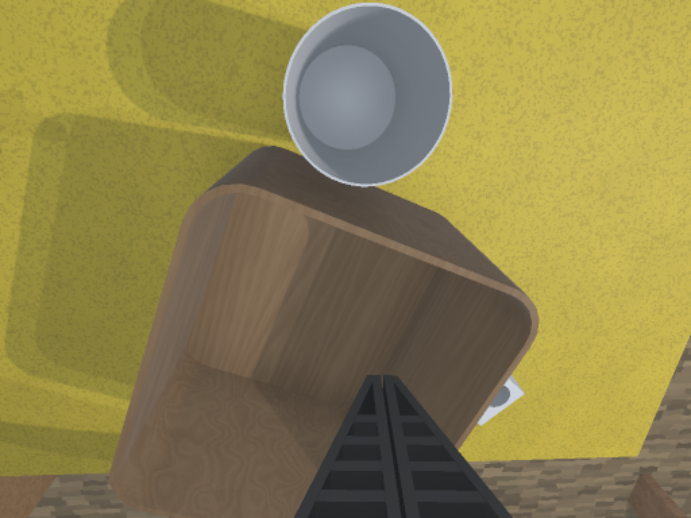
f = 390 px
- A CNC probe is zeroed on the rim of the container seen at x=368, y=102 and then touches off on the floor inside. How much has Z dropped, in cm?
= 13.5
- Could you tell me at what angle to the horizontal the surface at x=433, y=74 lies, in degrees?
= 90
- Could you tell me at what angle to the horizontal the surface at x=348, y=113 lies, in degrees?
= 0
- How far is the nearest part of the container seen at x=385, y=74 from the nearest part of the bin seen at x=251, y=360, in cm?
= 1.5
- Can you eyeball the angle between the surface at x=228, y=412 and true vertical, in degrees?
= 0
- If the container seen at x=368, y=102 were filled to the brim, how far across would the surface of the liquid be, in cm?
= 7.5
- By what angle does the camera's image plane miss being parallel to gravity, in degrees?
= 67
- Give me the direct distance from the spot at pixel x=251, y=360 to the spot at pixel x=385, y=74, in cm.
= 28.5
